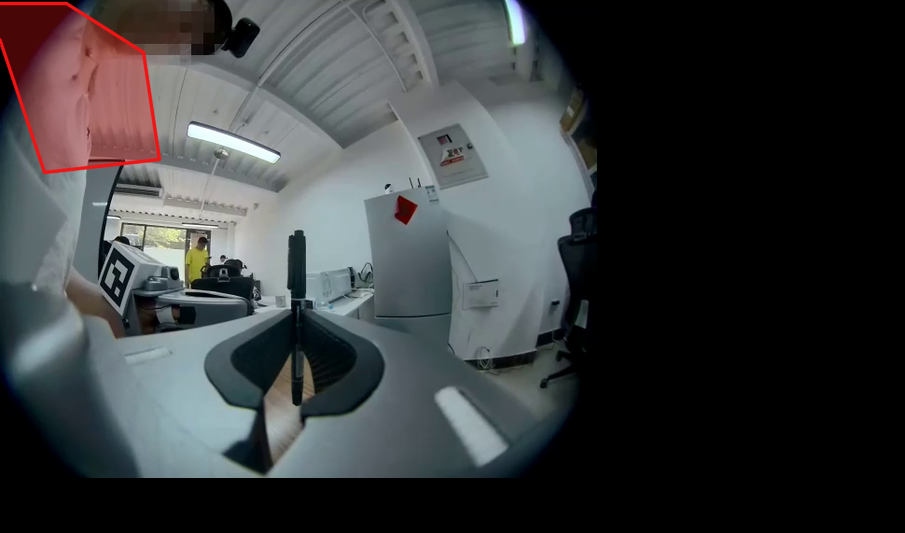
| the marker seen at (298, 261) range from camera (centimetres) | 10.6 |
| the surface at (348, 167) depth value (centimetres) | 182.1 |
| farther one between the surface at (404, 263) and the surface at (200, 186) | surface at (200, 186) |
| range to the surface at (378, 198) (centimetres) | 91.0 |
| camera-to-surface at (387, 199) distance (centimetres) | 87.0 |
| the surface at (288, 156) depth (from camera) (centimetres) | 222.6 |
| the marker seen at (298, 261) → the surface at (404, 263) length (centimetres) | 94.8 |
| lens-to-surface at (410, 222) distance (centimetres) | 76.8 |
